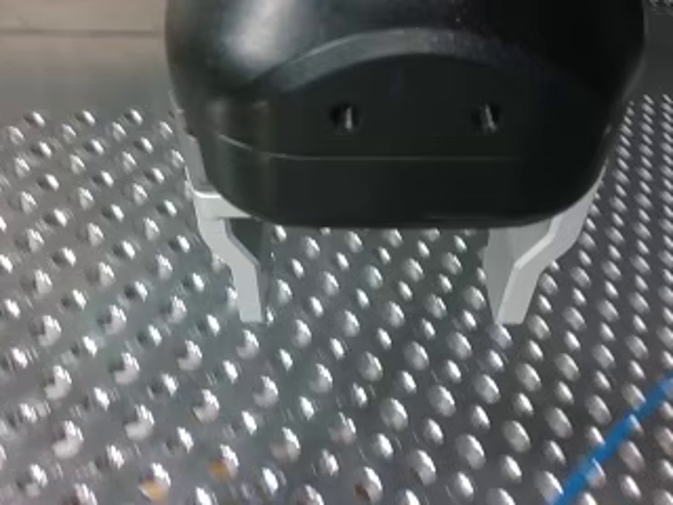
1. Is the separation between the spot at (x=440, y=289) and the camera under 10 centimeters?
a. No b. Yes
a
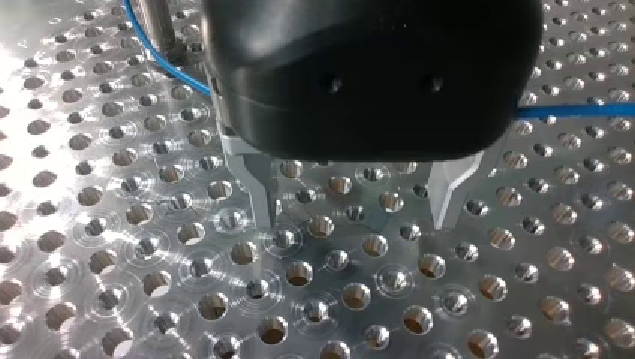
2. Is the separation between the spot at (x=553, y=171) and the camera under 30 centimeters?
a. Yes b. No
a
